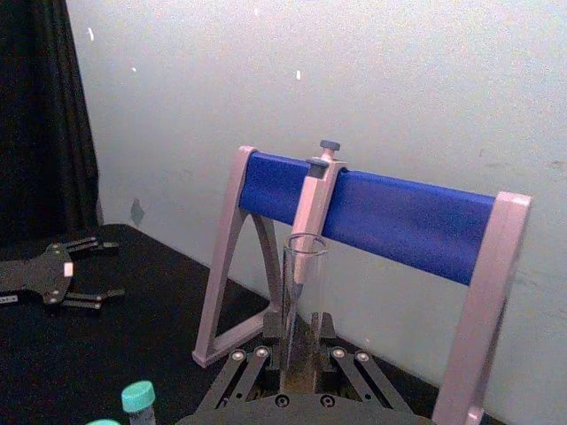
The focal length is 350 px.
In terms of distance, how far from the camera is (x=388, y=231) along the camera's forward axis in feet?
0.98

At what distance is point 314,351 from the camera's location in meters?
0.14

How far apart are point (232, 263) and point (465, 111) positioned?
0.45m

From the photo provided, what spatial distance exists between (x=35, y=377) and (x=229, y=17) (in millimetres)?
550

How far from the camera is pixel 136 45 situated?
700 millimetres

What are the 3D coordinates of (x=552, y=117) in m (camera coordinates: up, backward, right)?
(0.084, -0.305, 0.239)

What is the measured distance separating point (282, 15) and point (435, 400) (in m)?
0.52

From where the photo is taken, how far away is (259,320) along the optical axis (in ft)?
1.70

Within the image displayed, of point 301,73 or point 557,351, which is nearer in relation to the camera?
point 557,351

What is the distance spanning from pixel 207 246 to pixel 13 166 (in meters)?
0.58

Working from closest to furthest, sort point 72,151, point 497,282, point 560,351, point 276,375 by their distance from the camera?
point 276,375
point 497,282
point 560,351
point 72,151

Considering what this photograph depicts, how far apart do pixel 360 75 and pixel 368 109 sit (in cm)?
4.1

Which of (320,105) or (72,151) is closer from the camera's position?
(320,105)

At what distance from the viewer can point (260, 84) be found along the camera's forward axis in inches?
20.28

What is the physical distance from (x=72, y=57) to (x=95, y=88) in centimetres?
10.5

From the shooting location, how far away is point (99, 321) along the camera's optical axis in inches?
20.34

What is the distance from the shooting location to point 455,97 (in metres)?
0.35

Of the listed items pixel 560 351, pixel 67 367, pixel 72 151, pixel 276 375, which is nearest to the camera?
pixel 276 375

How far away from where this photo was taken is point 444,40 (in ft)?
1.14

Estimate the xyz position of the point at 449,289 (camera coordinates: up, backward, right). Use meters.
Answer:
(-0.088, -0.399, 0.194)

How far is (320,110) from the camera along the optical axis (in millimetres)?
458

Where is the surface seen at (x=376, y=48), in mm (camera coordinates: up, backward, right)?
(186, -392, 107)

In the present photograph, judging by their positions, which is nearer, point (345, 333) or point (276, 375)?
point (276, 375)
